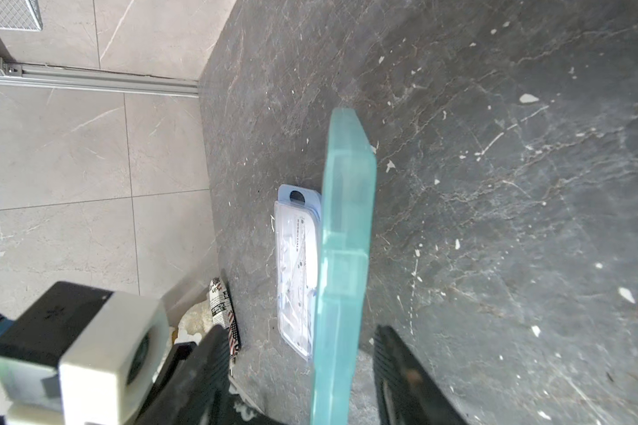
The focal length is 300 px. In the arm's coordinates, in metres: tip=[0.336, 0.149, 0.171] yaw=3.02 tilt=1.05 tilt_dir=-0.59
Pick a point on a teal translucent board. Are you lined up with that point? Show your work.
Teal translucent board: at (345, 324)
Spot straight below the gripper: (361, 316)
Offset right in the picture: about -0.006 m
Offset up in the picture: about -0.005 m
Picture right, in the arm's axes = (cos(yaw), sin(yaw)) = (cos(3.02), sin(3.02)) = (-0.993, 0.121)
Picture up, in the arm's axes = (-sin(yaw), cos(yaw)) = (-0.121, -0.993)
Move = offset right * picture right + offset up * picture up = -0.006 * (-0.993, 0.121) + (-0.005) * (-0.121, -0.993) = (0.007, 0.004) m
New position = tip + move = (0.336, 0.149) + (0.007, 0.004) = (0.343, 0.153) m
Distance to move = sqrt(0.007^2 + 0.004^2) = 0.008 m
Lined up (within 0.02 m)? 0.008 < 0.02, so yes
